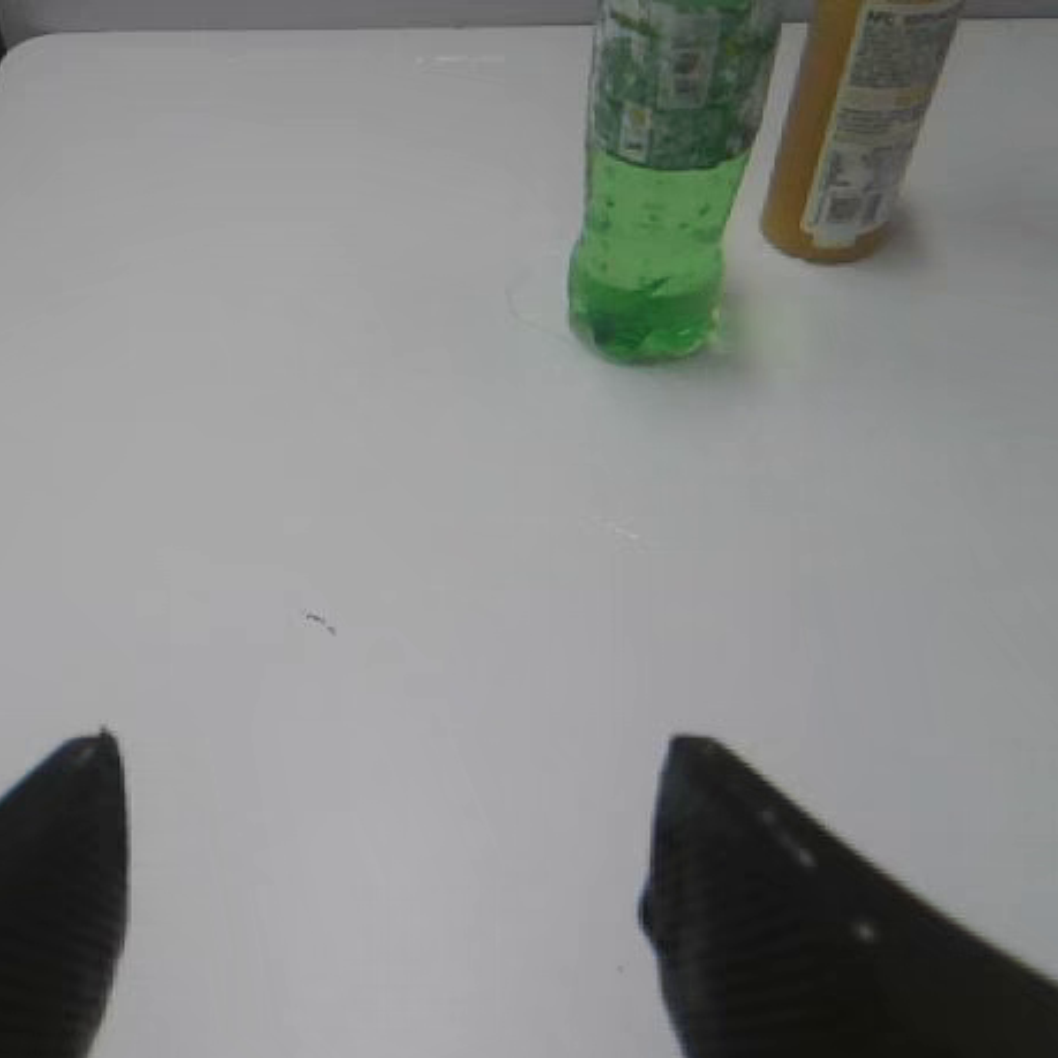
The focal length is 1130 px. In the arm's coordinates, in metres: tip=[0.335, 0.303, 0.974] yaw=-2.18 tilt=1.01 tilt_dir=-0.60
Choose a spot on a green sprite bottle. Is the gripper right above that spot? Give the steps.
Green sprite bottle: at (660, 197)
Going straight down, the gripper lands: below the picture
Error right in the picture ≈ 0.098 m
Error up in the picture ≈ 0.291 m
Picture right, in the arm's axes = (cos(yaw), sin(yaw)) = (cos(-2.18), sin(-2.18)) = (-0.572, -0.820)
Picture up, in the arm's axes = (-sin(yaw), cos(yaw)) = (0.820, -0.572)
Move = error right * picture right + error up * picture up = 0.098 * (-0.572, -0.820) + 0.291 * (0.820, -0.572) = (0.183, -0.247) m
Goal = tip + move = (0.335, 0.303) + (0.183, -0.247) = (0.518, 0.056) m
Length of the move = sqrt(0.183^2 + (-0.247)^2) = 0.307 m
Lined up (within 0.02 m)? 0.307 >= 0.02, so no
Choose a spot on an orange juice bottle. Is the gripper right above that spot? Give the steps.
Orange juice bottle: at (860, 125)
Going straight down, the gripper lands: below the picture
Error right in the picture ≈ 0.187 m
Error up in the picture ≈ 0.347 m
Picture right, in the arm's axes = (cos(yaw), sin(yaw)) = (cos(-2.18), sin(-2.18)) = (-0.572, -0.820)
Picture up, in the arm's axes = (-sin(yaw), cos(yaw)) = (0.820, -0.572)
Move = error right * picture right + error up * picture up = 0.187 * (-0.572, -0.820) + 0.347 * (0.820, -0.572) = (0.178, -0.352) m
Goal = tip + move = (0.335, 0.303) + (0.178, -0.352) = (0.513, -0.049) m
Length of the move = sqrt(0.178^2 + (-0.352)^2) = 0.394 m
Lined up (within 0.02 m)? 0.394 >= 0.02, so no
